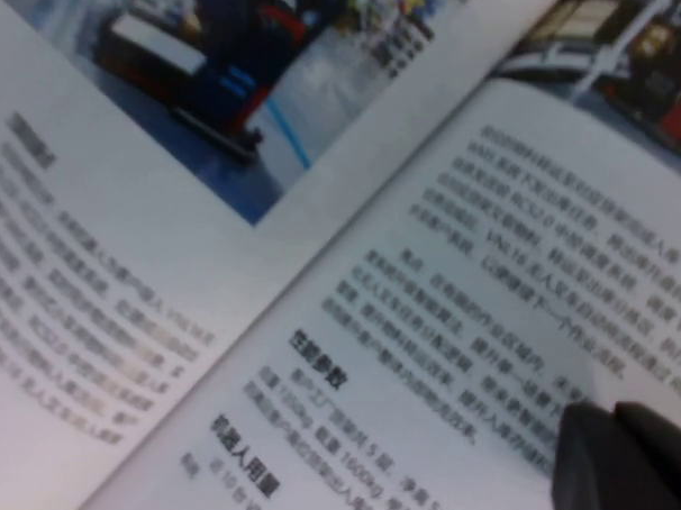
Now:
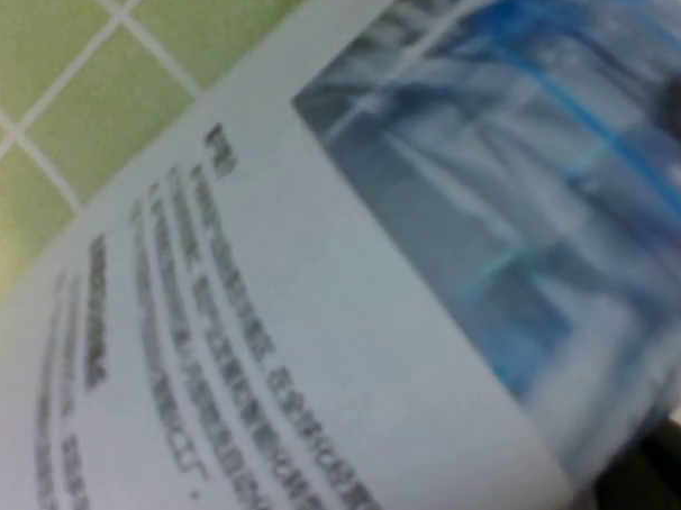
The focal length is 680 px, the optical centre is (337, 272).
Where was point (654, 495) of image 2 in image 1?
on the gripper
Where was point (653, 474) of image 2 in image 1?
on the gripper
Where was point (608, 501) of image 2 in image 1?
on the gripper
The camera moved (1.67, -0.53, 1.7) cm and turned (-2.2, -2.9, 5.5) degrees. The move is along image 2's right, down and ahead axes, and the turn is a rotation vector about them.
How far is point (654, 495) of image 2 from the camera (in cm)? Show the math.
In image 1: it moves with the camera, so can't triangulate
Depth by eye: about 8.6 cm
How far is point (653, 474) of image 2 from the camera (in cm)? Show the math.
In image 1: it moves with the camera, so can't triangulate
Depth by eye: about 9.1 cm
